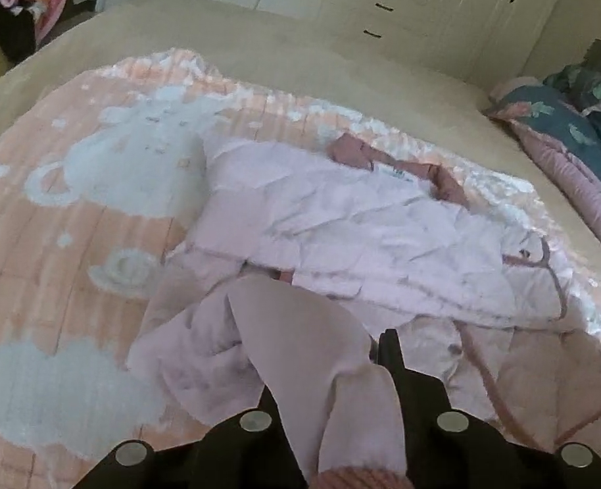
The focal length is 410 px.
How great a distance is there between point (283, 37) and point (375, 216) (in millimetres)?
1034

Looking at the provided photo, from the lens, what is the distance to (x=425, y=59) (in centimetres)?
256.5

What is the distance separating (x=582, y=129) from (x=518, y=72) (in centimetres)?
191.2

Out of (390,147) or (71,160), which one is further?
(390,147)

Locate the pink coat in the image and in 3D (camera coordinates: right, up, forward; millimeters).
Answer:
(386, 236), at (85, 8, 395)

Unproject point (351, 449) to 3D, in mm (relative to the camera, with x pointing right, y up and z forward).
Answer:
(8, -34, 62)

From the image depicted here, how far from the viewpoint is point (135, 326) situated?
315 mm

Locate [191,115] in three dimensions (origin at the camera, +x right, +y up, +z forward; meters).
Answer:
(-0.178, 0.203, 0.608)

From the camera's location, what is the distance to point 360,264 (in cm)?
36.9

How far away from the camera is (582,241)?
788 mm

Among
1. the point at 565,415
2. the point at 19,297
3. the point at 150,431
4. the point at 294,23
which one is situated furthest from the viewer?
the point at 294,23

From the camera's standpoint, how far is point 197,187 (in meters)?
0.48

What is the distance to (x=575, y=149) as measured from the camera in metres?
0.99

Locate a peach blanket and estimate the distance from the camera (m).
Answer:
[23, 288], 0.293 m

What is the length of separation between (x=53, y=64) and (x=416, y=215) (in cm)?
70.6

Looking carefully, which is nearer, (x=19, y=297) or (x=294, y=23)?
(x=19, y=297)

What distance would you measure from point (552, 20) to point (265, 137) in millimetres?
2898

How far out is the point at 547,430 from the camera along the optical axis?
0.31m

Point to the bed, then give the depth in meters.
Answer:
(23, 236), 0.330 meters

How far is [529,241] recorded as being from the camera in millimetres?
483
